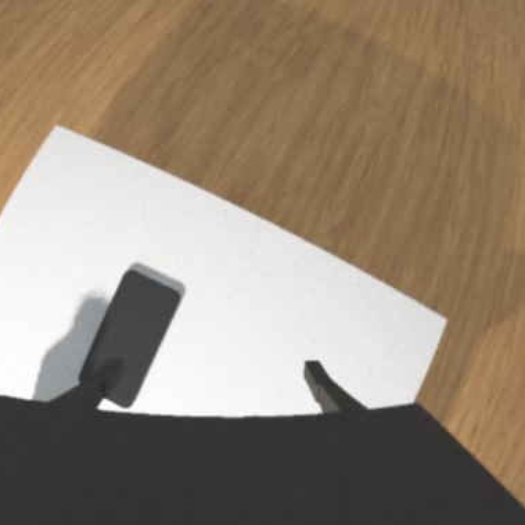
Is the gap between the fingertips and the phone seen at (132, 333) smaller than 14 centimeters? No
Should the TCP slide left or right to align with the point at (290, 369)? Right
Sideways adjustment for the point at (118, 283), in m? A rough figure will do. 0.12 meters to the left
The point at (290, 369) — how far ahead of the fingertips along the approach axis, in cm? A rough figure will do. 20 centimeters
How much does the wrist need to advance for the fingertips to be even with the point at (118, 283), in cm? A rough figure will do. 22 centimeters
